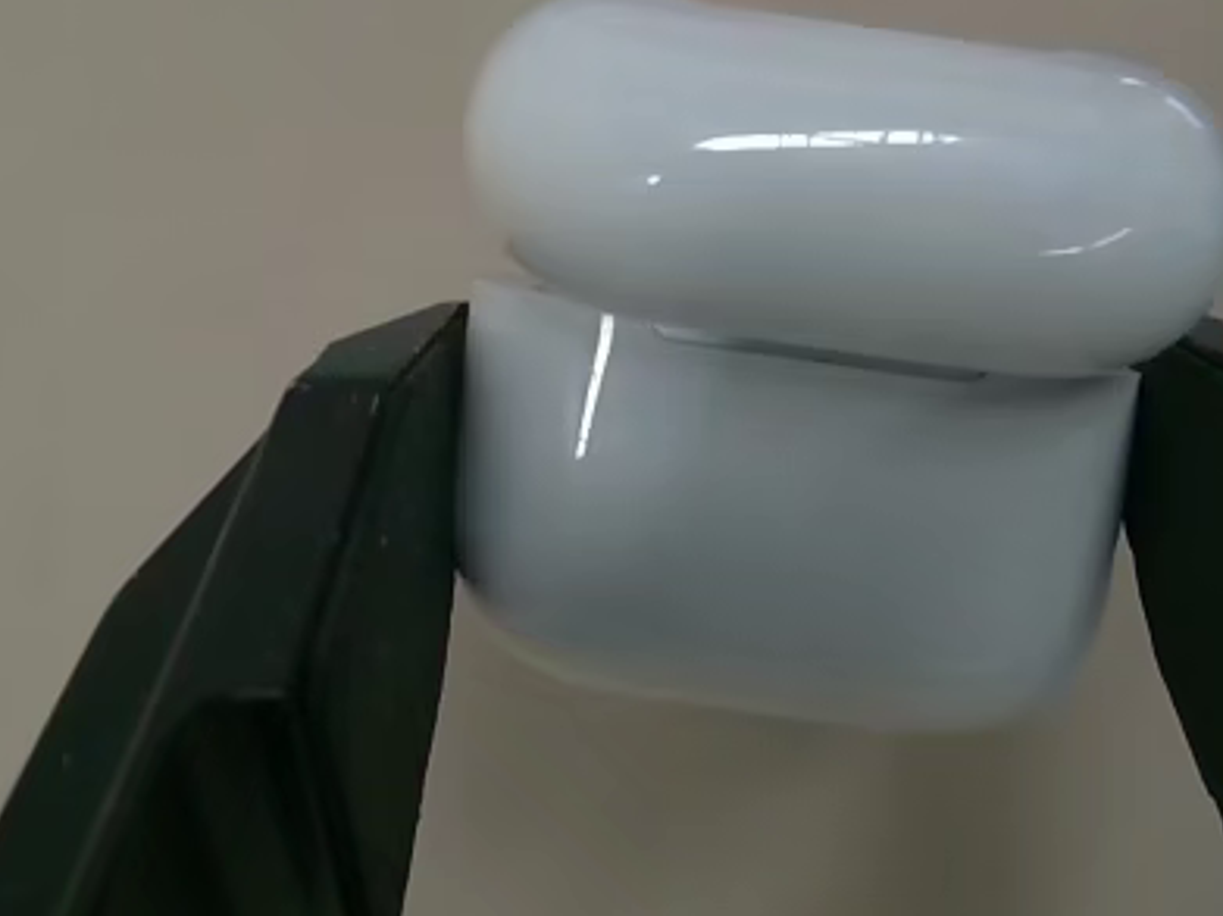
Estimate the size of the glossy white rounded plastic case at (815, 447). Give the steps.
Real span ~ 4.8 cm
Opposite edges: (779, 710), (874, 32)
Span in the image = sqrt((874 - 779)**2 + (710 - 32)**2) = 685 px
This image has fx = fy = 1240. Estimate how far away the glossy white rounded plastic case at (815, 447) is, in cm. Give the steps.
Distance from the camera = focal length * real span / span in the image = 1240 * 4.8 / 685 = 8.7 cm
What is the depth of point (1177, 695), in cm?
8.6
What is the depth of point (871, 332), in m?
0.079
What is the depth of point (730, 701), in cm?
9.0
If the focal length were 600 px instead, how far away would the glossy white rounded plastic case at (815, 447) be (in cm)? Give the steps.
Distance from the camera = focal length * real span / span in the image = 600 * 4.8 / 685 = 4.2 cm
